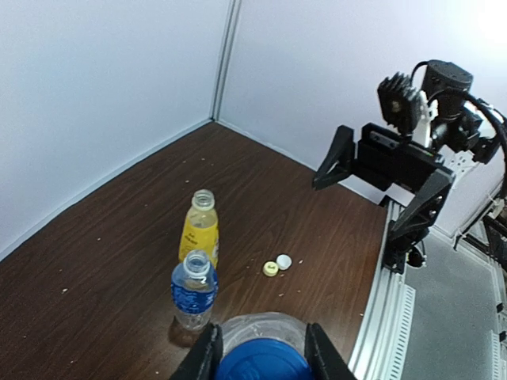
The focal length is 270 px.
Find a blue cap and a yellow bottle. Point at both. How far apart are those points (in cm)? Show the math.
Blue cap: at (263, 358), depth ≈ 6.8 cm
Yellow bottle: at (200, 235), depth ≈ 38.4 cm
Gap in the image plane ≈ 9.0 cm
Depth gap = 38.4 − 6.8 = 31.6 cm
Distance = √(gap in the image plane² + depth gap²) = √(9.0² + 31.6²) = 32.9 cm
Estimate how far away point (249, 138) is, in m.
0.923
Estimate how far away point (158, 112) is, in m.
0.723
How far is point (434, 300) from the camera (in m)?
0.574
